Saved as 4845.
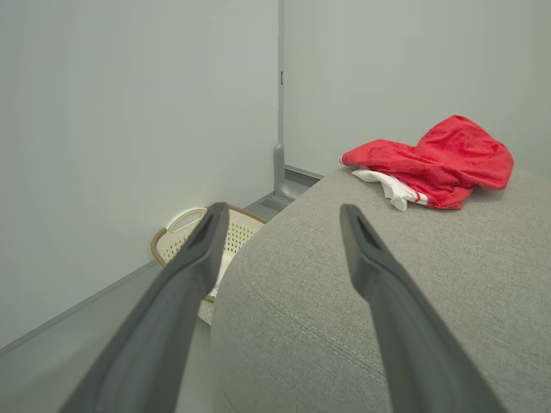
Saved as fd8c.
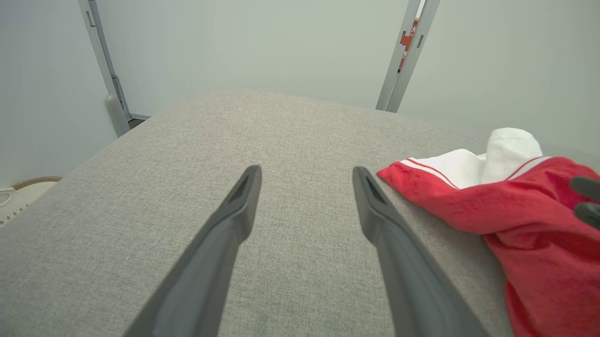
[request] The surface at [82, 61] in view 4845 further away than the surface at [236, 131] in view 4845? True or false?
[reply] False.
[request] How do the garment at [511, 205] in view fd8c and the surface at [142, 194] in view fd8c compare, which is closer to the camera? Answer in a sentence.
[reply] The garment at [511, 205] in view fd8c is closest.
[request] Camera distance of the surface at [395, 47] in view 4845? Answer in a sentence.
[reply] It's 76.1 cm away.
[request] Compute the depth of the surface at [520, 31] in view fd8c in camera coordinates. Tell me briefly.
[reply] Maybe 61.0 cm.
